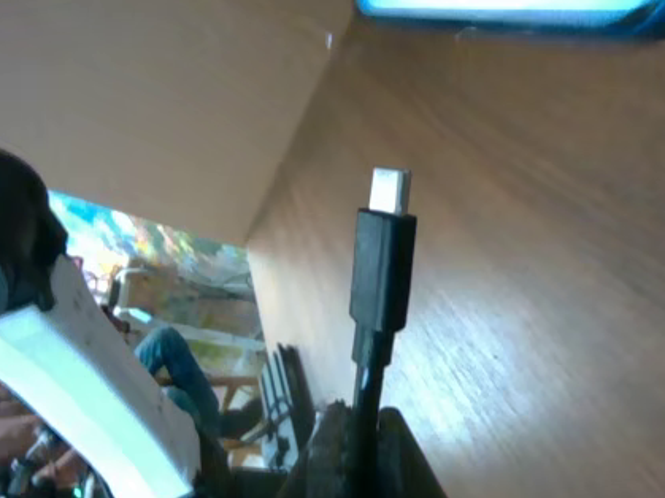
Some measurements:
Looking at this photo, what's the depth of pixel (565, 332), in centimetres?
30.4cm
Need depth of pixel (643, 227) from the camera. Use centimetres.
27.7cm
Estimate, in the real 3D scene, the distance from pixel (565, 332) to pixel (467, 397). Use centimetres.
9.2cm
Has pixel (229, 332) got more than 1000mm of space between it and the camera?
yes
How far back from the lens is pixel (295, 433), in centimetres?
52.0cm
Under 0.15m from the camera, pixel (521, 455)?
no
